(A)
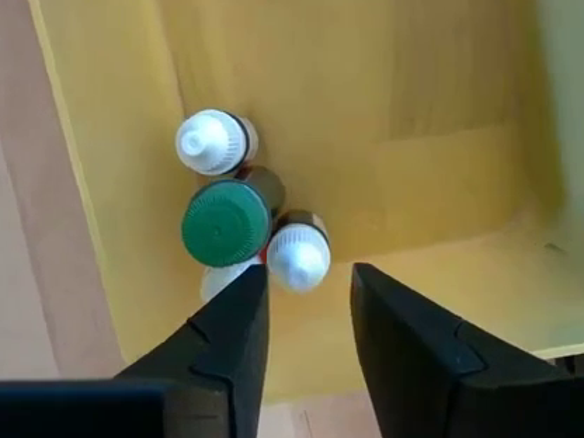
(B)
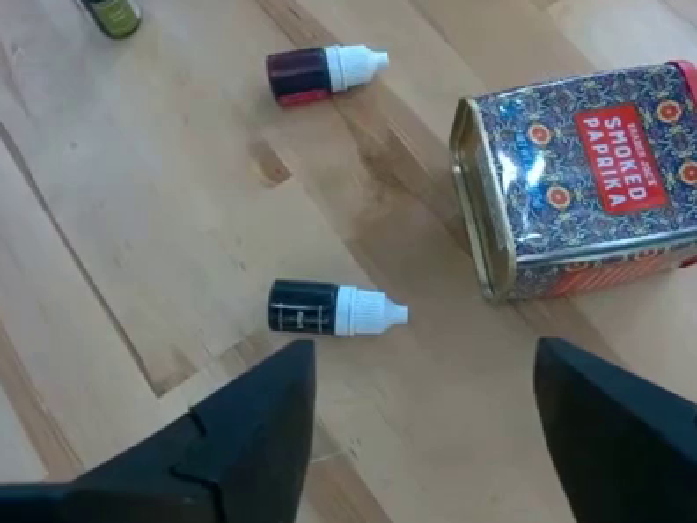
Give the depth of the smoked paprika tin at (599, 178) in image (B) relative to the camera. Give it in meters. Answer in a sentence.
Judging by eye, the smoked paprika tin at (599, 178) in image (B) is 0.178 m from the camera.

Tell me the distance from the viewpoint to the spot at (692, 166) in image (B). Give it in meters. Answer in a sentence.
Measured from the camera, the spot at (692, 166) in image (B) is 0.177 m away.

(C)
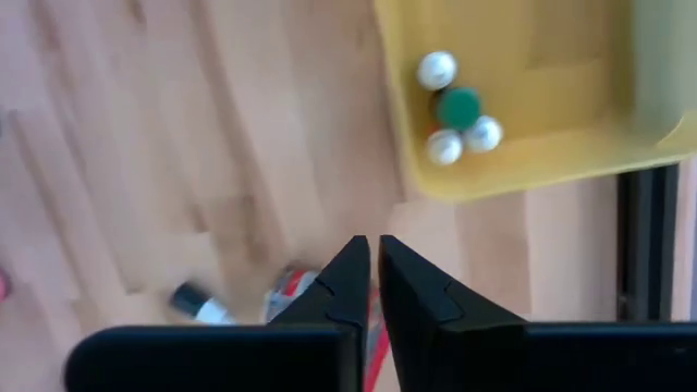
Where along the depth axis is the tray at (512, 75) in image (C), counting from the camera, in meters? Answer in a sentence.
The tray at (512, 75) in image (C) lies at roughly 0.203 m from the camera.

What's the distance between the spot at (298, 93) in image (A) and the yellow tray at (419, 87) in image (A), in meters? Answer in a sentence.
Between the spot at (298, 93) in image (A) and the yellow tray at (419, 87) in image (A), the distance is 0.040 m.

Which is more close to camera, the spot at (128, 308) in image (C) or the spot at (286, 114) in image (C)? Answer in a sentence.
For the spot at (128, 308) in image (C) versus the spot at (286, 114) in image (C), closer to the camera is the spot at (286, 114) in image (C).

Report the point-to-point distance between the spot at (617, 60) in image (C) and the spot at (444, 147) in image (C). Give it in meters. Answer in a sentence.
The vector from the spot at (617, 60) in image (C) to the spot at (444, 147) in image (C) has a length of 0.113 m.

